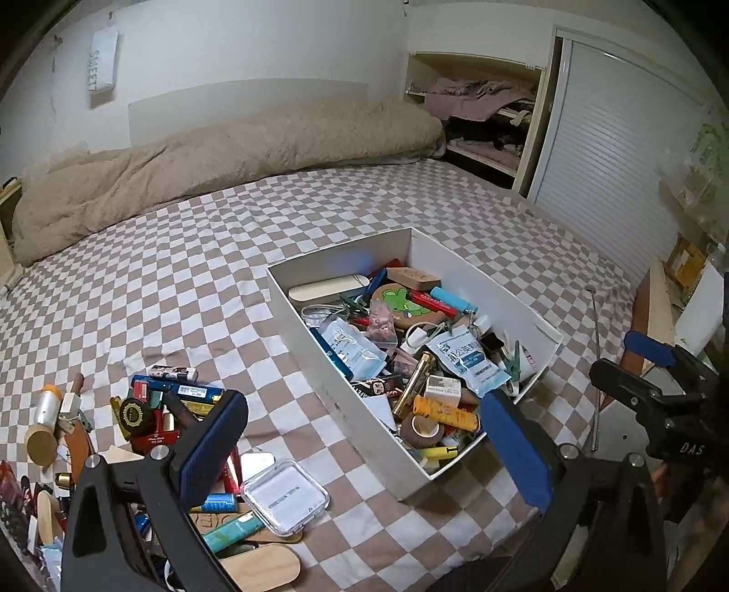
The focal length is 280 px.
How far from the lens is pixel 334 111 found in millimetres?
987

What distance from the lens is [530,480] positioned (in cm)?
6.4

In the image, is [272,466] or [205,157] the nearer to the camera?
[272,466]

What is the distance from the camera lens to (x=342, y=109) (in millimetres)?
1012

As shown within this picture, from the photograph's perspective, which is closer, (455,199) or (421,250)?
(421,250)

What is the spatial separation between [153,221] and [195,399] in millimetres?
664

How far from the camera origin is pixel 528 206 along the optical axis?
90.2 cm

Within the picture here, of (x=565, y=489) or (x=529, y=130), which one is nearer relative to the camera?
(x=565, y=489)

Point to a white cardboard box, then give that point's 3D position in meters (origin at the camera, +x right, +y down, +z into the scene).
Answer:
[327, 386], at (-0.035, 0.077, 0.283)

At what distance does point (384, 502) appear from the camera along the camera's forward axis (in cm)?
24.7

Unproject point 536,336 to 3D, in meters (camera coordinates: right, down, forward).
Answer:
(0.236, 0.032, 0.327)

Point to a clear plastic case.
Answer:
(285,497)

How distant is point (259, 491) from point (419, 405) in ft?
0.622

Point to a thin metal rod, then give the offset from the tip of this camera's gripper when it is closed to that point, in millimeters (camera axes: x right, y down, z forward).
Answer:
(597,334), offset (491, 11, 300)

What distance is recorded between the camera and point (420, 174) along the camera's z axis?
103.1 centimetres

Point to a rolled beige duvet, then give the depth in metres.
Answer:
(205, 168), 0.748 metres

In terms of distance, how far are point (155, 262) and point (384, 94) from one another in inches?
55.39

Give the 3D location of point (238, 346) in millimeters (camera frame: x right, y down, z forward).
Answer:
(-180, 50, 381)

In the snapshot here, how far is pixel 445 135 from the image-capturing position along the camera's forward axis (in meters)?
1.221

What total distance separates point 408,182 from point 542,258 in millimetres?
553

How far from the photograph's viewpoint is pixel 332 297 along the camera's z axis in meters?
0.400
